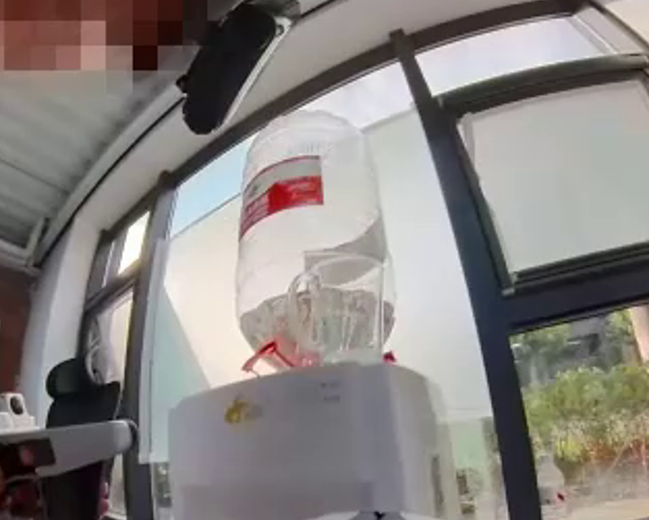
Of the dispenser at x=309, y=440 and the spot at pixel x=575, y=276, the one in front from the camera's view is the dispenser at x=309, y=440.
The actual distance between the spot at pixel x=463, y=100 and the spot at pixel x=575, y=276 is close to 30.1 inches.
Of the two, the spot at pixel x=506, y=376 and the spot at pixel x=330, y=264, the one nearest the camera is the spot at pixel x=330, y=264.
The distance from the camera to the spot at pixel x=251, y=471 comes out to 9.6 inches.
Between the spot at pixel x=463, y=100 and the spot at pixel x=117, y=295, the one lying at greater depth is the spot at pixel x=117, y=295.
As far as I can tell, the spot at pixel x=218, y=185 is 71.5 inches from the camera.
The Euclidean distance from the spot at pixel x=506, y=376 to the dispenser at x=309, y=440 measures 23.2 inches.
